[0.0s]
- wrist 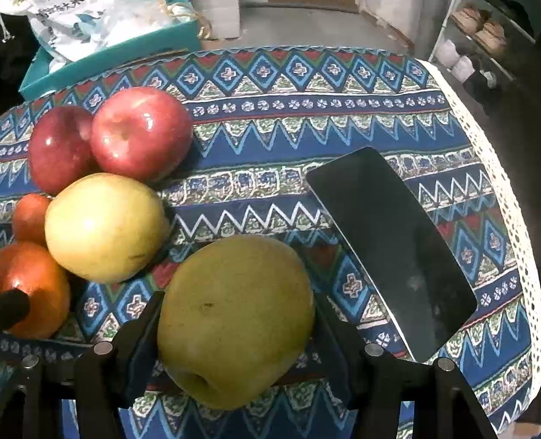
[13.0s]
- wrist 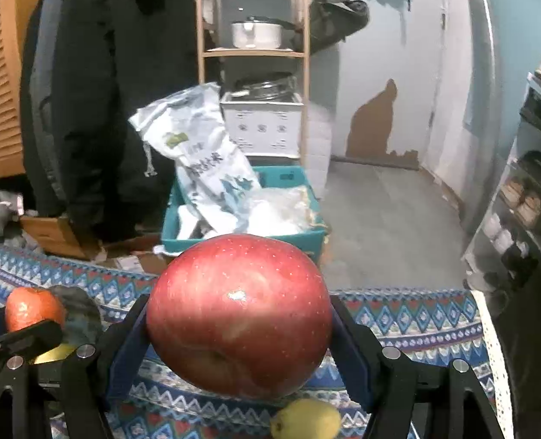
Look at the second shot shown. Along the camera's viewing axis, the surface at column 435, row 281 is 35.4 inches out.
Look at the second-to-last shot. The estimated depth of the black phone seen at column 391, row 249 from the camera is 6.6 inches.
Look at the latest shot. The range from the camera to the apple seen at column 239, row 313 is 3.1 inches.
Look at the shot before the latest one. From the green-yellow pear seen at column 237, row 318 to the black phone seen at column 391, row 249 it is 5.1 inches.
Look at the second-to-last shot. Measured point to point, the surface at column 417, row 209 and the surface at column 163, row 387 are 8.3 inches apart.
